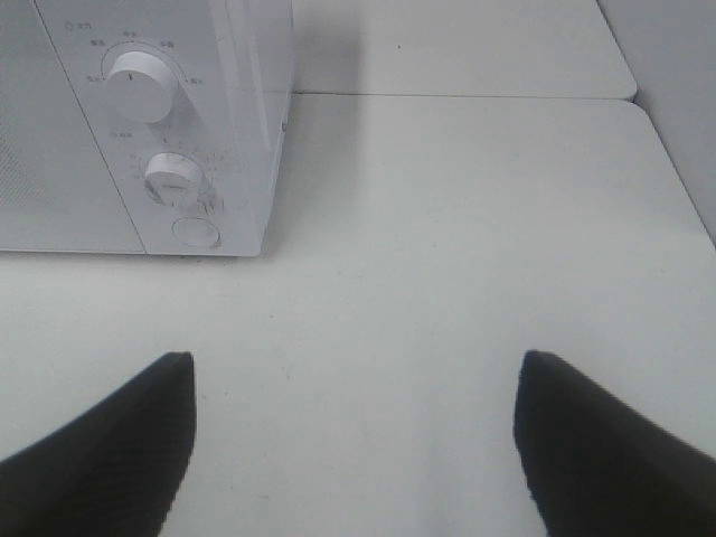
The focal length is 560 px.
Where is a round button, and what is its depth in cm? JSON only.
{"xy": [140, 84], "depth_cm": 31.0}
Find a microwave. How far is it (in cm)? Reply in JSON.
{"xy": [145, 106], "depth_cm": 32.1}
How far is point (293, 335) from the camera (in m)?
0.427
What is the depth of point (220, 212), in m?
0.412
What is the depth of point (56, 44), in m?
0.311
